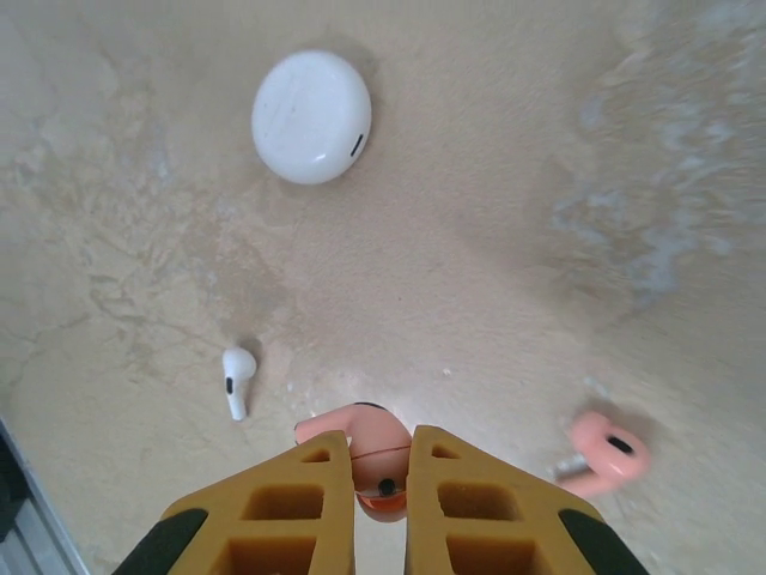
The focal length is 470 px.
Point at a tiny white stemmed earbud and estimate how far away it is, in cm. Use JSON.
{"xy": [241, 364], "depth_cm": 20.1}
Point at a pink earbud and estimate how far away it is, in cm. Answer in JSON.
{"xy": [615, 455], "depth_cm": 13.2}
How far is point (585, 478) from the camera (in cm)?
14.4
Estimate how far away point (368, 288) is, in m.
0.184
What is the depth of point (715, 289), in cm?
13.2
